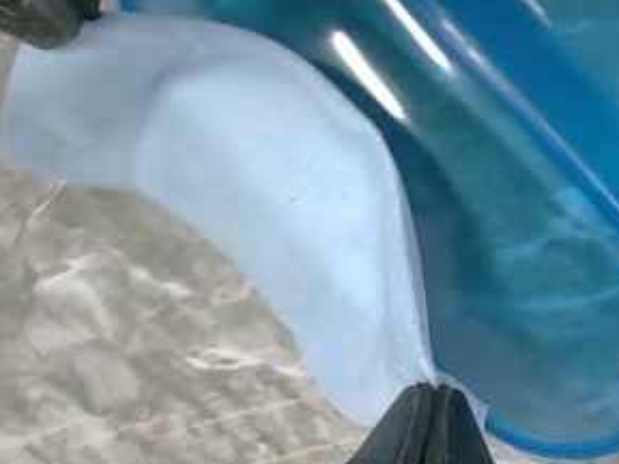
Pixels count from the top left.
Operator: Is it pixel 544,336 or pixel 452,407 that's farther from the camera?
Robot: pixel 544,336
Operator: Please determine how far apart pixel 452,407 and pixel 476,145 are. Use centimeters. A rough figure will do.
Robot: 9
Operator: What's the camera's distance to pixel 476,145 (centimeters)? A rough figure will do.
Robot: 20
